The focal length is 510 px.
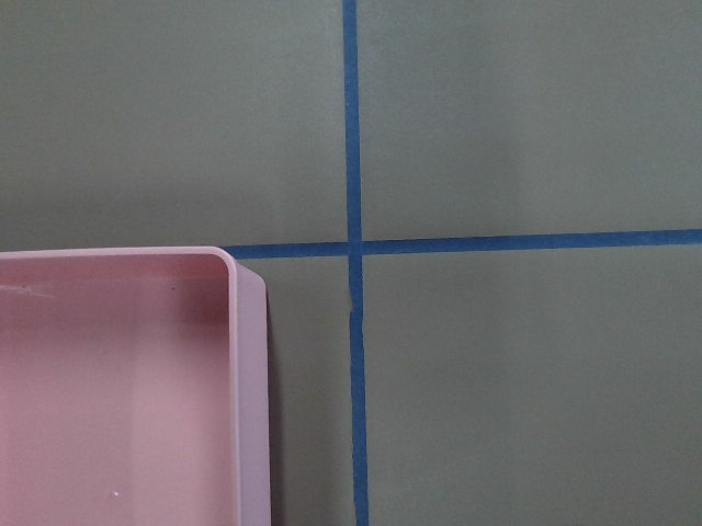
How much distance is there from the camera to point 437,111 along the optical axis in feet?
1.235

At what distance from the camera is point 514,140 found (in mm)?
372

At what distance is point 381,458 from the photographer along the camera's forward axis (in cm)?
36.2

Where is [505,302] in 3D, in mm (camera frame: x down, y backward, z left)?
(30, -365, -110)

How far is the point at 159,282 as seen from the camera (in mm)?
376

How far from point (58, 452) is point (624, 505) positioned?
408 millimetres

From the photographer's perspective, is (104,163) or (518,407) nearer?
(518,407)

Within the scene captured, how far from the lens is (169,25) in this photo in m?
0.393

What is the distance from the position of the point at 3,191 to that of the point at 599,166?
45.0 cm

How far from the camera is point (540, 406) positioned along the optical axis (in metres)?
0.359

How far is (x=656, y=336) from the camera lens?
357 mm

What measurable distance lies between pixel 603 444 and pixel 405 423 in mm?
139

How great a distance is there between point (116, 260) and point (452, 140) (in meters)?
0.242

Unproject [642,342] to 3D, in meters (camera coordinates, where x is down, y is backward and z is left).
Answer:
(0.057, -0.358, -0.205)

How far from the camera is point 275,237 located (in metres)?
0.377

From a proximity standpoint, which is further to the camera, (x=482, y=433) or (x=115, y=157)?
(x=115, y=157)

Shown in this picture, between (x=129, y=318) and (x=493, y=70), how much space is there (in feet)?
1.071

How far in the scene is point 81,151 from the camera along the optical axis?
1.280 feet

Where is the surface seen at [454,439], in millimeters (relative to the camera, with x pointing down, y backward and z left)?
(127, -360, -73)

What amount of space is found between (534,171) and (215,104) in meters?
0.244
